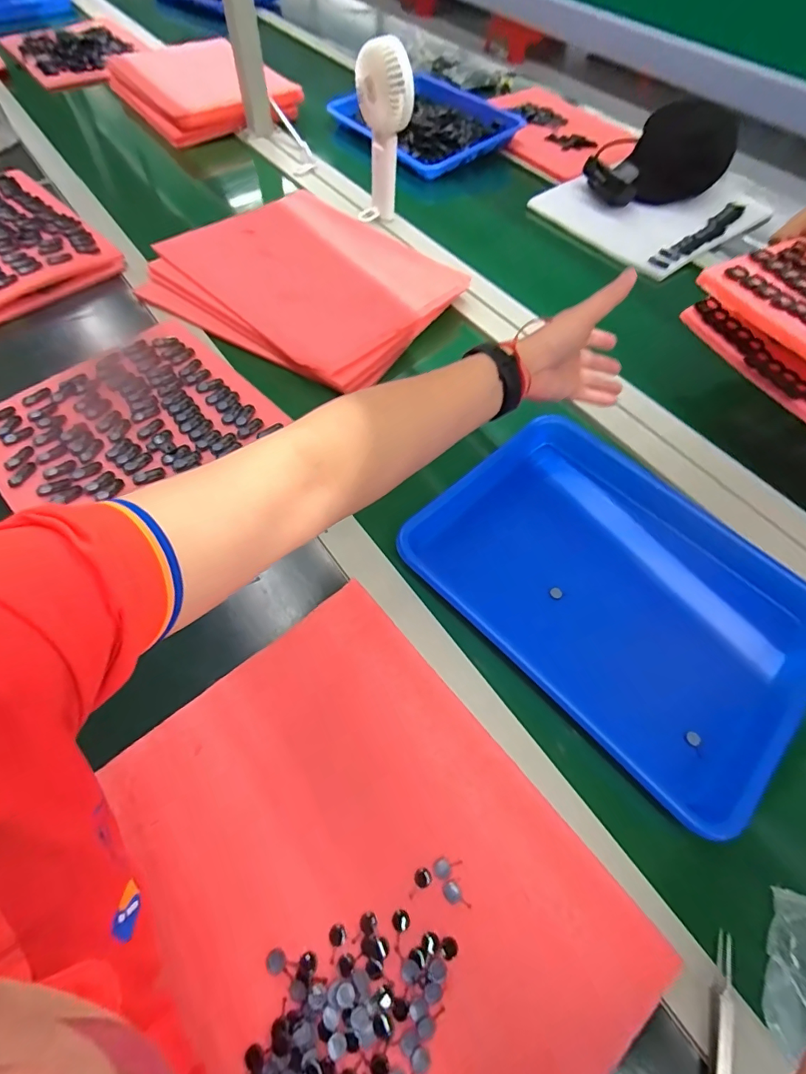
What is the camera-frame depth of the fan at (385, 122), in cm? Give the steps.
Edge pixels: (385, 34), (385, 221)
Actual size parallel to the image plane ≈ 27.1 cm
Size in the image = 221 - 34 = 187 px
Focal length ≈ 450 px
Distance = focal length × actual size / size in the image = 450 × 27.1 / 187 = 65.2 cm
